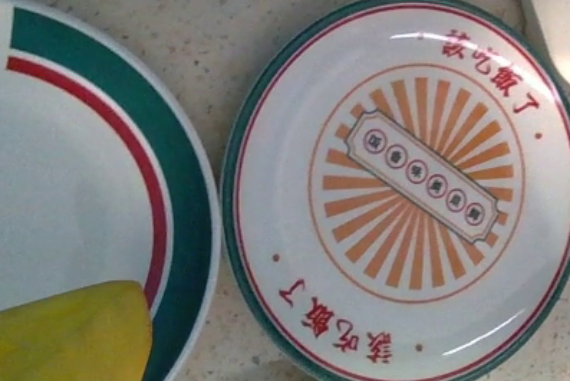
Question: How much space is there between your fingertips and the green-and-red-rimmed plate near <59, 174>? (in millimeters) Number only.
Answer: 171

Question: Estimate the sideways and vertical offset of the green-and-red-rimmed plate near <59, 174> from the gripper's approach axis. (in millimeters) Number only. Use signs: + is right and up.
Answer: -122, -47

